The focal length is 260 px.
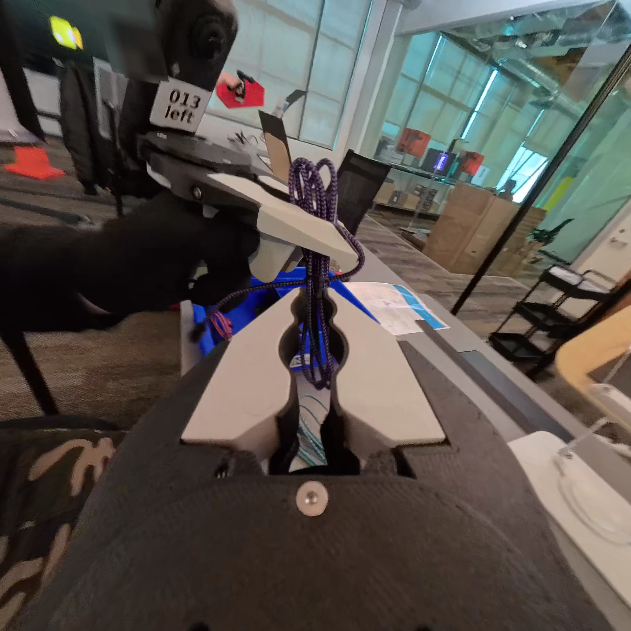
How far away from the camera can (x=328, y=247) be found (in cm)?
16.0

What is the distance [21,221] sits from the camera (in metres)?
1.880

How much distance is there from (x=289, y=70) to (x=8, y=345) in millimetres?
5160

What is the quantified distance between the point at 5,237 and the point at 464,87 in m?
6.840

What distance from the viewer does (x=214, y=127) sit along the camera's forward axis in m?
4.031

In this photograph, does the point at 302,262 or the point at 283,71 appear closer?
the point at 302,262

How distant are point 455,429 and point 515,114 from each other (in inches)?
277.02

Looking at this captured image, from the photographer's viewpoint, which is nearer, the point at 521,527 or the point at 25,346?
the point at 521,527

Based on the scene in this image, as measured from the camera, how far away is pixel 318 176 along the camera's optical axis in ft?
0.526

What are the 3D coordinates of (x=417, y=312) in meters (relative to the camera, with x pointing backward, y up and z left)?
(-0.776, 0.008, -0.298)

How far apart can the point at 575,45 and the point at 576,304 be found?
3347mm

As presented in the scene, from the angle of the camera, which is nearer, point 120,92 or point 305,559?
point 305,559

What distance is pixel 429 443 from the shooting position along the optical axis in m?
0.063

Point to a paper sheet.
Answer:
(385, 304)

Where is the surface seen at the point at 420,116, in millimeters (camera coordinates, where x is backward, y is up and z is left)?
(-4875, 3664, -1933)

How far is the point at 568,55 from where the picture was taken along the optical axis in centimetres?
363.2

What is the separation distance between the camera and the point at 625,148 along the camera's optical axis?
3146 millimetres

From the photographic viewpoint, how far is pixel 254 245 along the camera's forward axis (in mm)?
178
